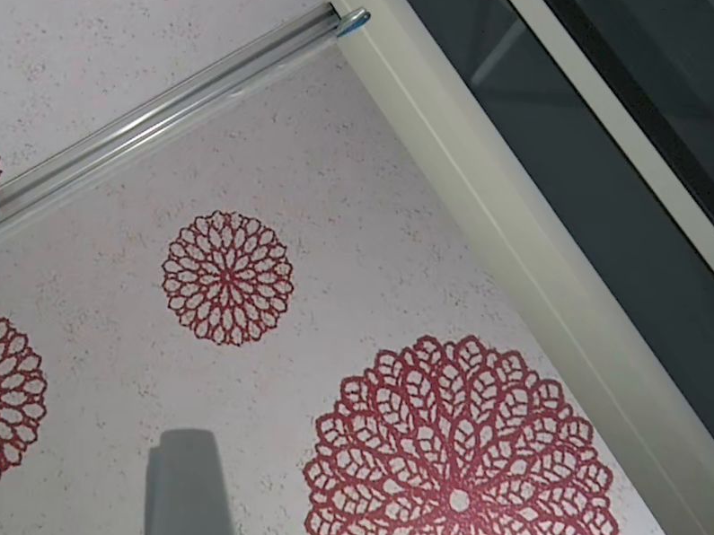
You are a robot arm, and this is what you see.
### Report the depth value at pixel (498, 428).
824mm

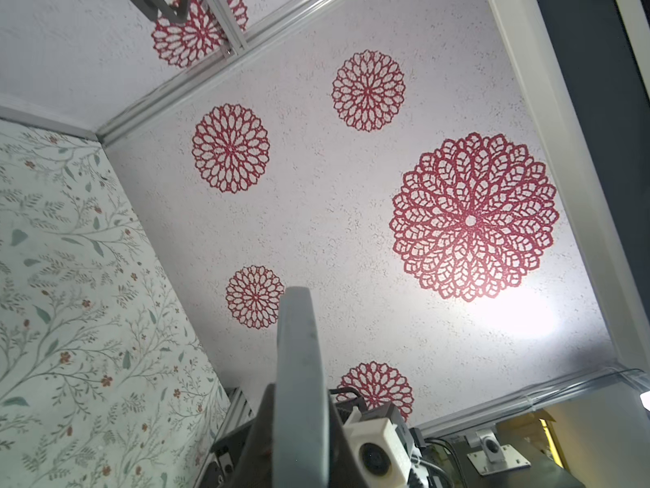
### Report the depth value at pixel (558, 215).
709mm

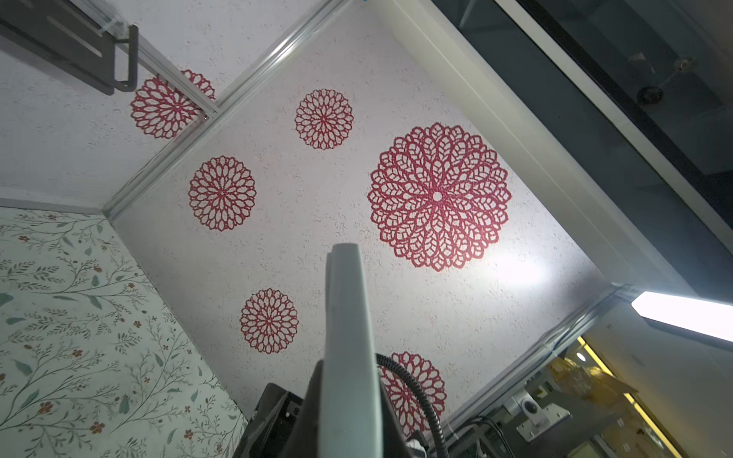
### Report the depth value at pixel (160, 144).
730mm

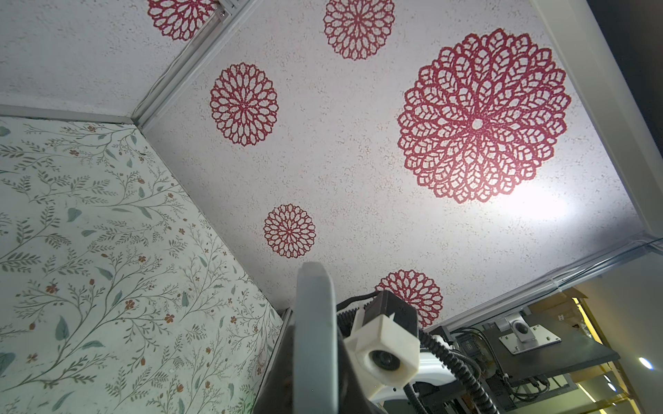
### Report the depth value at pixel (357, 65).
595mm

